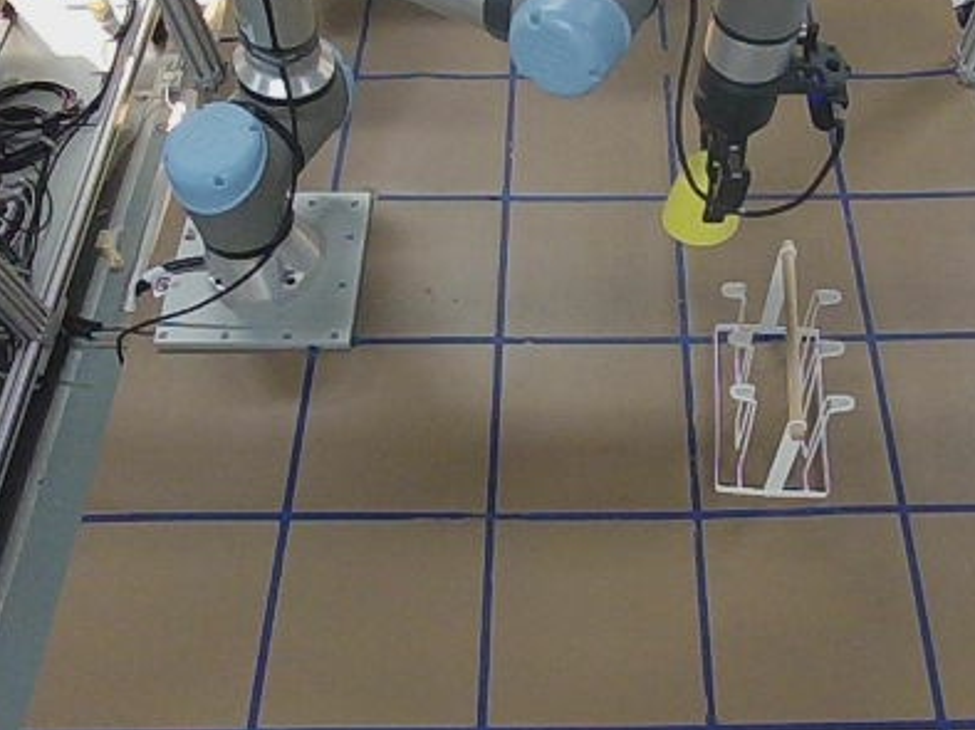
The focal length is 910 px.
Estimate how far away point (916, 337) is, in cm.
118.0
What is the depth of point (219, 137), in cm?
103.2
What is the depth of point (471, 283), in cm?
122.6
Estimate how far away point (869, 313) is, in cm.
119.9
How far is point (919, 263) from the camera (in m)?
1.230
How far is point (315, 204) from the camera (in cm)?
127.4
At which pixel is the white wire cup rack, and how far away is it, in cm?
(768, 372), 114.6 cm
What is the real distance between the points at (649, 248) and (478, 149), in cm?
30.8
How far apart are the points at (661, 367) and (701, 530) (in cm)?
22.2
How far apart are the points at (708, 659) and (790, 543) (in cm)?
16.5
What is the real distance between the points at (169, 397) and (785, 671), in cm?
80.8
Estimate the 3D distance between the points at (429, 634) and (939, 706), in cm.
54.6
